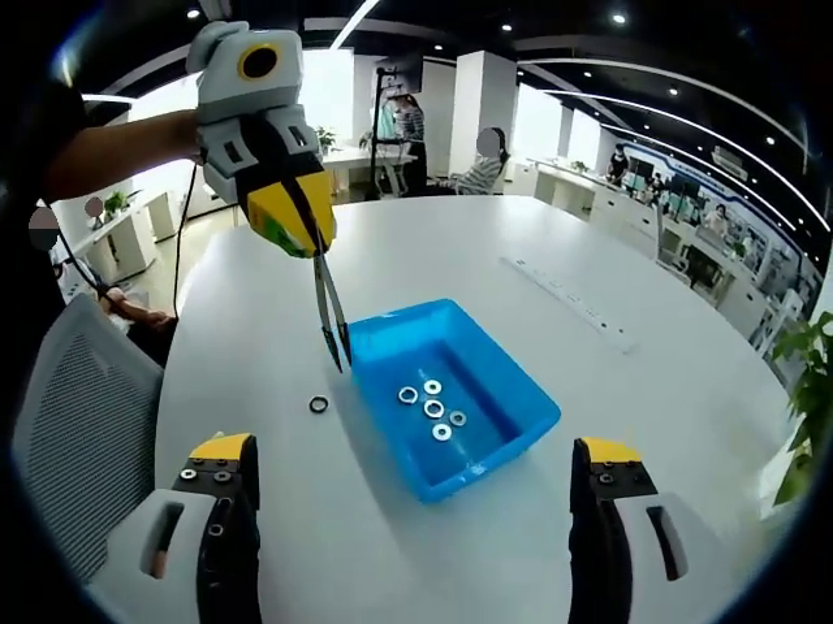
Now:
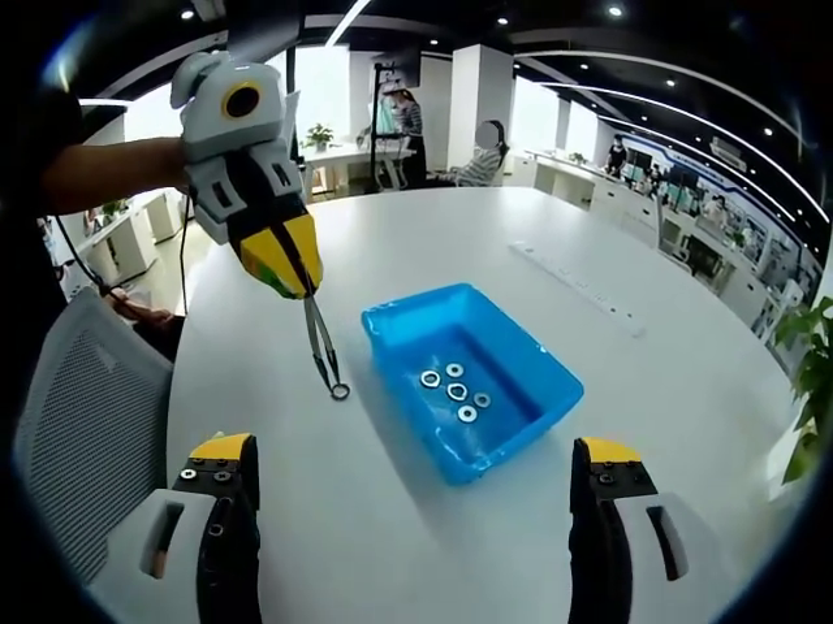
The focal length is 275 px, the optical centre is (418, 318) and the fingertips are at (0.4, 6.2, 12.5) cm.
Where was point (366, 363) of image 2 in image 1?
[346, 377]
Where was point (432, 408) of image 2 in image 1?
[407, 426]
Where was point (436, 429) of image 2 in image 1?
[409, 447]
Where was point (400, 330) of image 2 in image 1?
[380, 346]
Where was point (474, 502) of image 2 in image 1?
[445, 520]
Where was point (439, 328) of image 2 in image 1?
[420, 343]
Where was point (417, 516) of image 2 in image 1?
[389, 534]
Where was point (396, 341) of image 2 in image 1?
[375, 356]
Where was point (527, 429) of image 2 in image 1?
[502, 450]
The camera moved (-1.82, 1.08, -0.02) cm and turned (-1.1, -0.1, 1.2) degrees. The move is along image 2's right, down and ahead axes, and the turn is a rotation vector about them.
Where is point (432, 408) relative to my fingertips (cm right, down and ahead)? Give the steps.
Match in image 1: (407, 426)
Lens distortion: small
Corrected for the turn = (407, 426) rotated by (1.1, 0.1, -1.2) degrees = (410, 420)
Parallax in x = 410 - 432 = -22 px
Pixels from centre = 410 - 418 = -8 px
Depth = (focal length * move right - pixels from centre * move ahead) / parallax = (275 * (-1.82) - (-8) * (-0.02)) / (-22) = (-500.5 - 0.16) / (-22) = -500.66 / (-22) = 22.8 cm
Right of the camera ≈ 1.3 cm
Down from the camera ≈ 7.8 cm
Offset = (right, down, depth) - fingertips = (1.3, 7.8, 22.8) - (0.4, 6.2, 12.5) = (0.9, 1.6, 10.3) cm
Would closing now pinch that exact spot? no
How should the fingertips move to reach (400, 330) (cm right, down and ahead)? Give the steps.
Match in image 1: (380, 346)
Lens distortion: small
Corrected for the turn = (380, 346) rotated by (1.1, 0.1, -1.2) degrees = (381, 341)
Parallax in x = 381 - 400 = -19 px
Pixels from centre = 381 - 418 = -37 px
Depth = (focal length * move right - pixels from centre * move ahead) / parallax = (275 * (-1.82) - (-37) * (-0.02)) / (-19) = (-500.5 - 0.74) / (-19) = -501.24 / (-19) = 26.4 cm
Right of the camera = (x - centre x) * depth / focal length = (400 - 418) * 26.4 / 275 = -1.7 cm
Down from the camera = (y - centre y) * depth / focal length = (330 - 318) * 26.4 / 275 = 1.2 cm
Offset = (right, down, depth) - fingertips = (-1.7, 1.2, 26.4) - (0.4, 6.2, 12.5) = (-2.1, -5.0, 13.9) cm
Would closing now pinch that exact spot? no
